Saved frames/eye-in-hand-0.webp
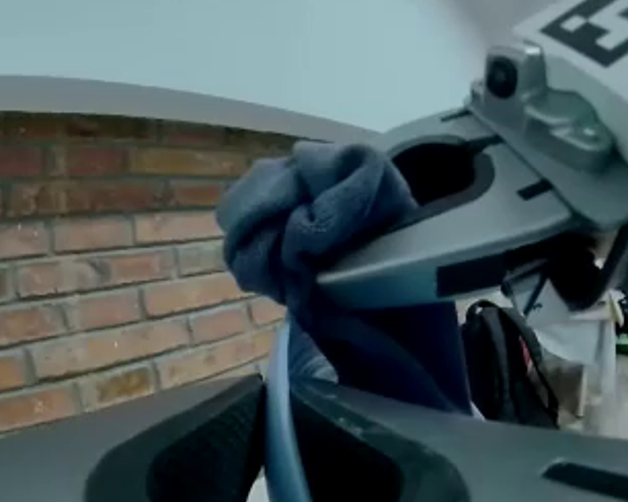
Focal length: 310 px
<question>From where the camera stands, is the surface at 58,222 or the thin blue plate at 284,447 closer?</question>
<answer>The thin blue plate at 284,447.</answer>
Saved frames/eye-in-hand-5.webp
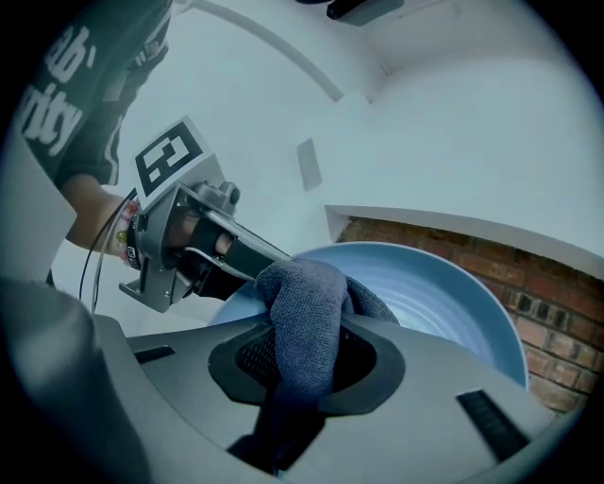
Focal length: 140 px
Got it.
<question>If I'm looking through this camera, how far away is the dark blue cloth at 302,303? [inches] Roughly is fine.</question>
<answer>3 in.</answer>
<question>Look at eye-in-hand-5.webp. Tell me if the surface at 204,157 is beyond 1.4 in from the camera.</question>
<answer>Yes.</answer>
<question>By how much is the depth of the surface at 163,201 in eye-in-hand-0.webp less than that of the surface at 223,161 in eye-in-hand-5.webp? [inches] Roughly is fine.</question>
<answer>4 in.</answer>
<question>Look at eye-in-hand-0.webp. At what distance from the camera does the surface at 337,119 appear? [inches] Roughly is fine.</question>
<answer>22 in.</answer>
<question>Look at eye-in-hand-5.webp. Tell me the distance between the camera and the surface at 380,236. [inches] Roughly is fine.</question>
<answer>20 in.</answer>
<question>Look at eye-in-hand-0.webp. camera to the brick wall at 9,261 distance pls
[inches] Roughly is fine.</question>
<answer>11 in.</answer>
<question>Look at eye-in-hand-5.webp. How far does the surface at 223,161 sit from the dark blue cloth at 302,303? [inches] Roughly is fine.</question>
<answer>29 in.</answer>
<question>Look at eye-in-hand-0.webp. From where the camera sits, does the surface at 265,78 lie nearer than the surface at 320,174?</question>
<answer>No.</answer>
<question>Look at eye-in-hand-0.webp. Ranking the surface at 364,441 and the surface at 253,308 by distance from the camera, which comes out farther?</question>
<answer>The surface at 253,308.</answer>
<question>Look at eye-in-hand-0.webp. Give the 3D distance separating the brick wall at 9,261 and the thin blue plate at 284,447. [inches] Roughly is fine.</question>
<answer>17 in.</answer>
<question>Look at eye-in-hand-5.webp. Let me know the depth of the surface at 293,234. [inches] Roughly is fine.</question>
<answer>27 in.</answer>
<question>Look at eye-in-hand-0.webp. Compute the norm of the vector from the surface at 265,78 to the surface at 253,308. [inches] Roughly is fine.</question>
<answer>16 in.</answer>
